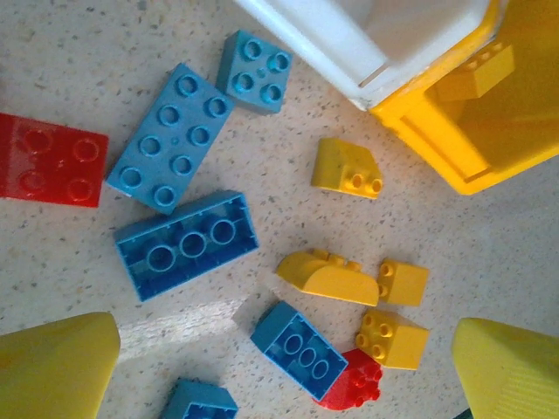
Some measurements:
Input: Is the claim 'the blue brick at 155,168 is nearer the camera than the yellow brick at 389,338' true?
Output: Yes.
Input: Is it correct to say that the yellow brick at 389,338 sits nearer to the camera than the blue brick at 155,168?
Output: No.
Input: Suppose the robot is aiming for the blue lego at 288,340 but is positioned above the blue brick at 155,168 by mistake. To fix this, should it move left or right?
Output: Right.
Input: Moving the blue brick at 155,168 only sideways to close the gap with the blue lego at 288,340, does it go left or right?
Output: Right.
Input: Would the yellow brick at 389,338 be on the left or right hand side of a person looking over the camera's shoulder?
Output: Right.
